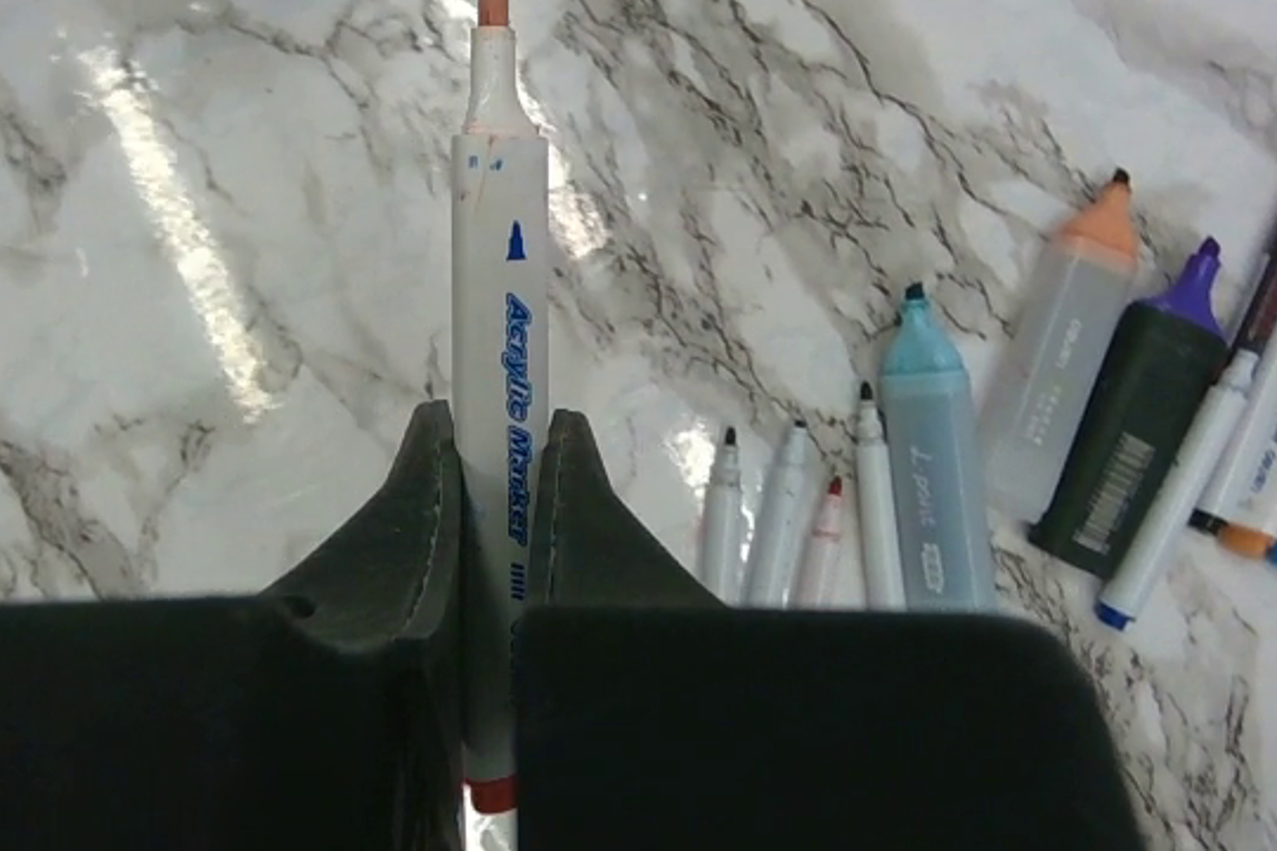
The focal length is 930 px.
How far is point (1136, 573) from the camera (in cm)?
24.9
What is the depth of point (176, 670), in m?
0.033
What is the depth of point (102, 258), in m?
0.268
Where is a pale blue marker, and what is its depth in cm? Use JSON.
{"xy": [928, 388], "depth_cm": 24.6}
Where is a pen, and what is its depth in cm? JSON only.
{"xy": [502, 258], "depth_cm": 11.6}
